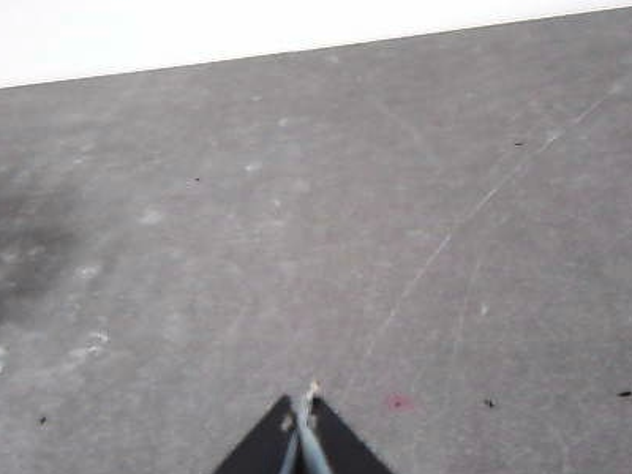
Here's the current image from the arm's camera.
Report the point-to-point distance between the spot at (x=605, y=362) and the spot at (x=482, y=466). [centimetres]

About 7.7 cm.

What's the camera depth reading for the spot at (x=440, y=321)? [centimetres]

Depth: 33.8 cm.

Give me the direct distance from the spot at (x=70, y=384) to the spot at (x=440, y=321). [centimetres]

Close to 17.8 cm.

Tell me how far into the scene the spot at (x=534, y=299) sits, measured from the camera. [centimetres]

I'd estimate 34.2 cm.

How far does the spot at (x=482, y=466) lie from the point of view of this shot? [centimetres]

Somewhere near 26.1 cm.

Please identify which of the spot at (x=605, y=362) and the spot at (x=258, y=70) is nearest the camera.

The closer one is the spot at (x=605, y=362).

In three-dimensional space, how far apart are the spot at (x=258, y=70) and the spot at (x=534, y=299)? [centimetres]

Roughly 44.7 cm in a straight line.

